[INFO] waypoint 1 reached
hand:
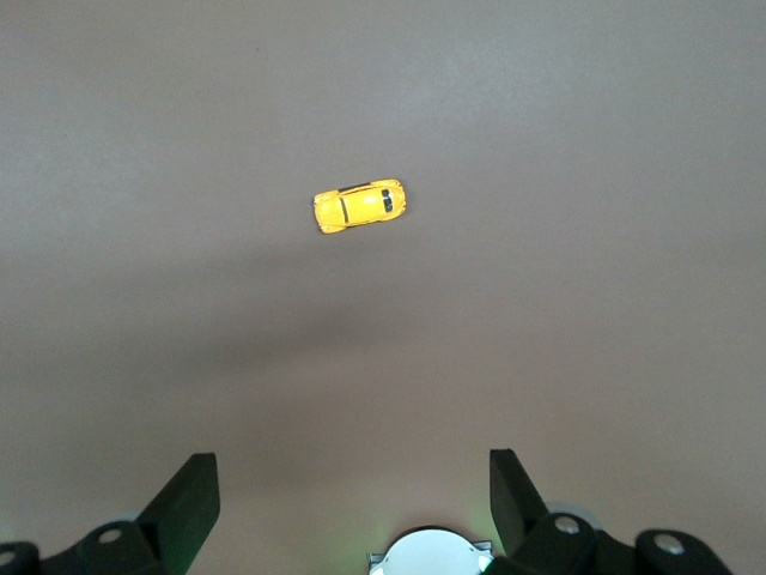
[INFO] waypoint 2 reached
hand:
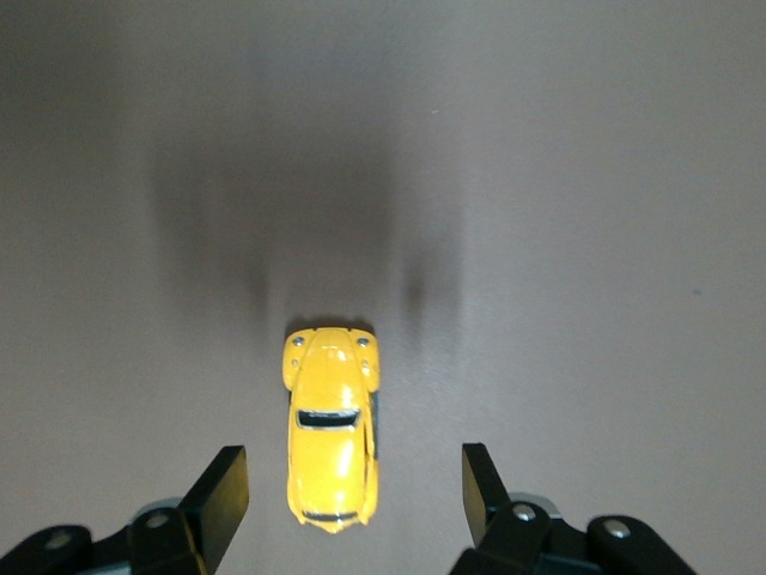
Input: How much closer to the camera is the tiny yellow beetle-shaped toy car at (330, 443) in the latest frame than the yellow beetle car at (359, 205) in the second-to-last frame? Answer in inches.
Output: 12.1 inches
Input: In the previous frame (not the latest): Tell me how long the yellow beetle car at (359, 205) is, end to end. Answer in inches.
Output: 4.0 inches
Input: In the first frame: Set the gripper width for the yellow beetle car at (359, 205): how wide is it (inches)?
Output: 1.6 inches
